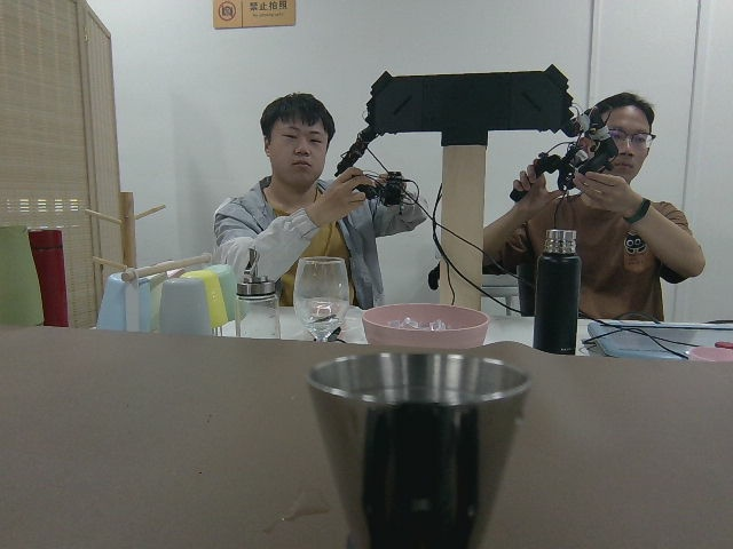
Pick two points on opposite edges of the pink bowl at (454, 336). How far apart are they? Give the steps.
True size: about 17.8 cm
Opposite edges: (363, 322), (486, 328)
Size in pixels = sqrt((486 - 363)^2 + (328 - 322)^2) = 123 px
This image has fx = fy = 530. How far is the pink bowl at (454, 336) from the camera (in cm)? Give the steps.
Depth = focal length * true size / size in pixels = 530 * 17.8 / 123 = 76.7 cm
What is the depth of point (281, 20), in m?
2.43
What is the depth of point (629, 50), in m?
2.27
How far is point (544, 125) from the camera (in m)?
1.13
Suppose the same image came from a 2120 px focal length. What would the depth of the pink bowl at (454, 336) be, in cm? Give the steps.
Depth = focal length * true size / size in pixels = 2120 * 17.8 / 123 = 306.8 cm
